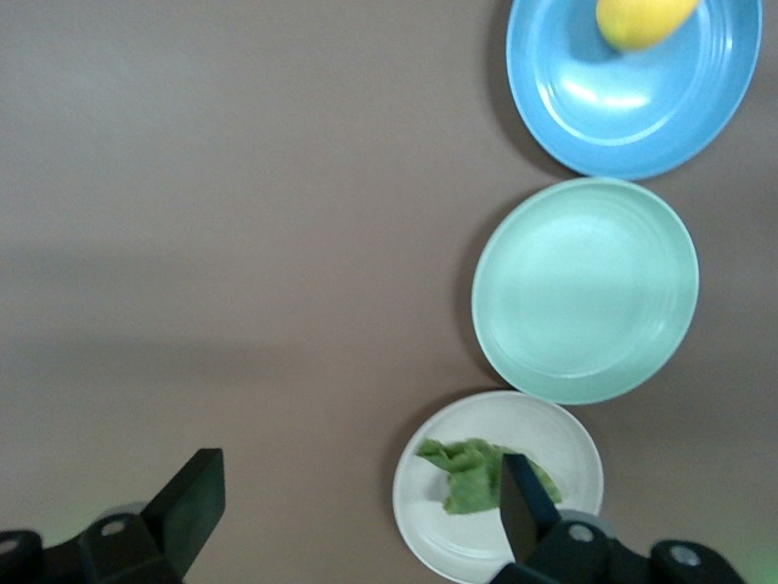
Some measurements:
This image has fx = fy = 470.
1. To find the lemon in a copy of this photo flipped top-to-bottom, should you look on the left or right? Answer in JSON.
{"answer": "right"}
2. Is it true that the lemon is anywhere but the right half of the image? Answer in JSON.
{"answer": "no"}
